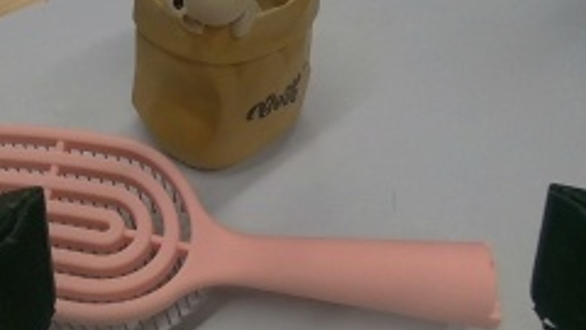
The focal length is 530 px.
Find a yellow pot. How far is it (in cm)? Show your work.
Location: (220, 84)
Edge pixels: (138, 47), (309, 52)
Size in the image = √((309 - 138)² + (52 - 47)²) = 171 px
Actual size ≈ 7.3 cm
Distance = focal length · actual size / size in the image = 530 · 7.3 / 171 = 22.6 cm
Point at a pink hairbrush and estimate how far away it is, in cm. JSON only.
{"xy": [145, 250], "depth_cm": 18.6}
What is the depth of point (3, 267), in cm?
7.2
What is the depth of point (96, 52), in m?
0.304
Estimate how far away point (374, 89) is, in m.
0.290
